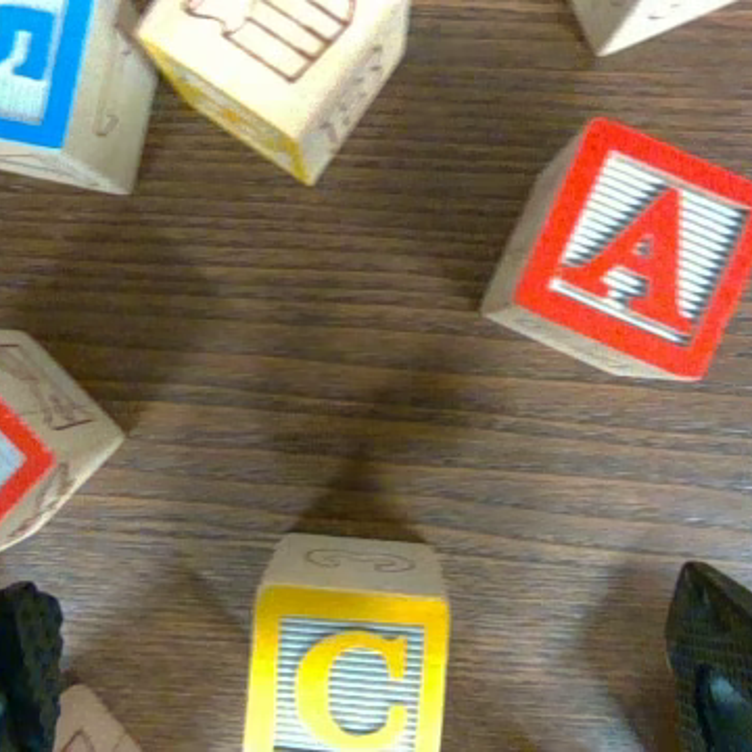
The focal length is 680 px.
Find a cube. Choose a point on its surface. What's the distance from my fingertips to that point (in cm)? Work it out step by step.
Where the fingertips would meet: pixel (334, 617), depth: about 9.5 cm
Cube: pixel (351, 617), depth: about 10.2 cm
Ahead = object depth - fingertip depth = 10.2 - 9.5 = 0.7 cm
Right of the fingertips: about 0.3 cm
Down from the fingertips: about 0.2 cm
Straight-line distance = sqrt(ahead^2 + right^2 + down^2) = sqrt(0.7^2 + 0.3^2 + 0.2^2) = 0.8 cm
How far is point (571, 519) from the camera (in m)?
0.129
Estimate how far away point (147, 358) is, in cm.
13.4
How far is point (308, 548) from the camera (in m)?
0.122
